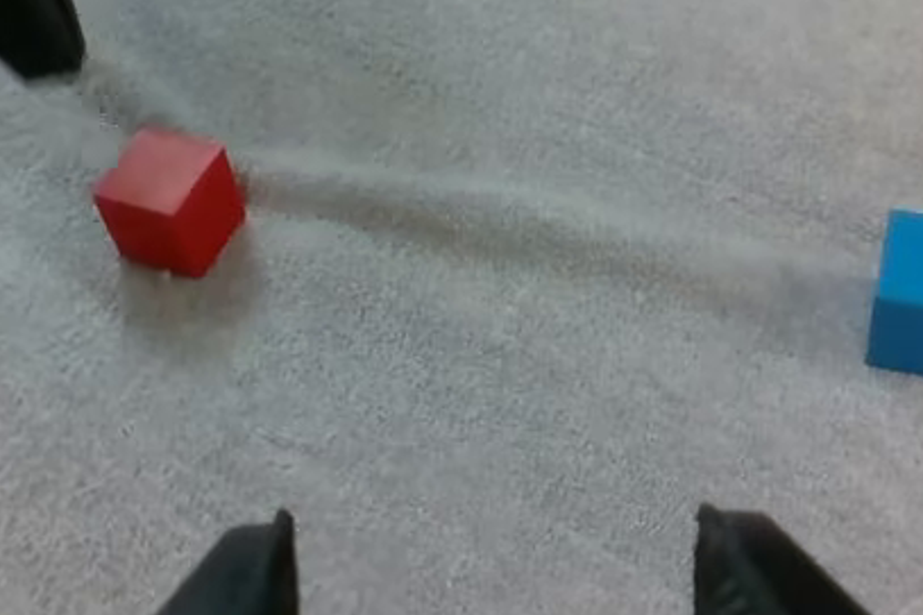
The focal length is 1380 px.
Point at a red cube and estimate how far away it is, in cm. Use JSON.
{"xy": [168, 203], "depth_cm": 52.5}
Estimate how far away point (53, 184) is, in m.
0.601
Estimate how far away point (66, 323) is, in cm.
54.8
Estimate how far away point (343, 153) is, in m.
0.588
